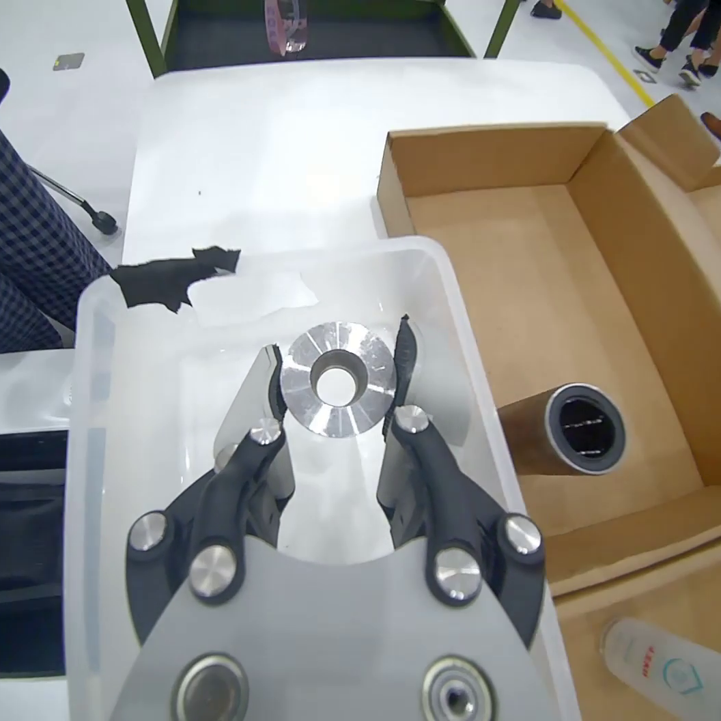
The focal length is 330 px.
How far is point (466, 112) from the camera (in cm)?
35.8
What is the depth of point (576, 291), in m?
0.281
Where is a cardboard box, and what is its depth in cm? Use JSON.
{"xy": [611, 261], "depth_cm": 28.5}
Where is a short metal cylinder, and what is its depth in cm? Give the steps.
Location: (544, 442)
Edge pixels: (551, 389), (578, 474)
Size in pixels = √((578 - 551)² + (474 - 389)²) = 89 px
True size ≈ 4.6 cm
Distance = focal length × true size / size in pixels = 330 × 4.6 / 89 = 17.1 cm
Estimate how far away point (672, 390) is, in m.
0.245
